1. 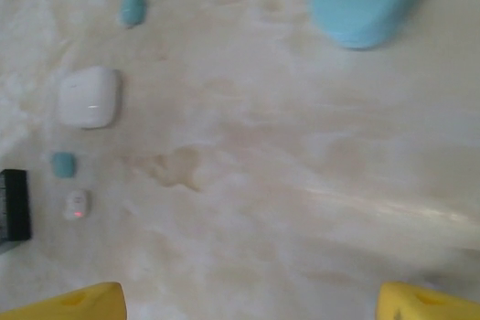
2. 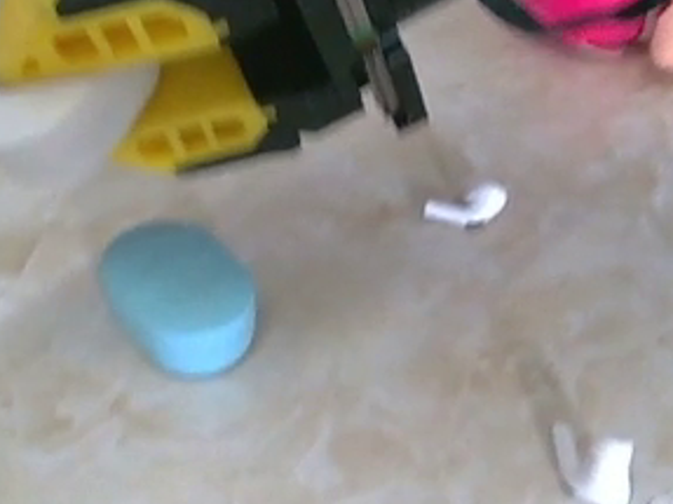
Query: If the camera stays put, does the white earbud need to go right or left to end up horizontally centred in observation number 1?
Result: Right
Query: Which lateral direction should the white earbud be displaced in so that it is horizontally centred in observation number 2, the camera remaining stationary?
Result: Left
